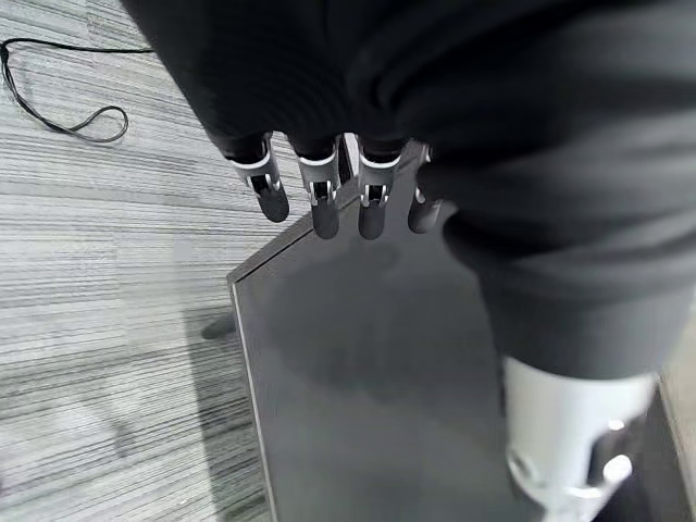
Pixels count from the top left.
Input: Work out how far the spot at pixel (191, 330) is from the spot at pixel (277, 313). Report lengths in centimeters. A rough figure will do. Tell me briefly.
Output: ~29 centimetres
Input: Checking: how far is the spot at pixel (64, 74) from my camera right now in centimeters? A rough figure will do. Tell me briefly.
Output: Approximately 53 centimetres.
Input: So is the spot at pixel (356, 384) further from the camera than 34 centimetres, would you say?
Output: no
Input: 85 centimetres — is the spot at pixel (249, 293) closer than that to the camera?
Output: yes
Input: Which is the closer of the two, the spot at pixel (206, 89) or the spot at pixel (277, 313)? Tell me briefly.
Output: The spot at pixel (206, 89) is closer.
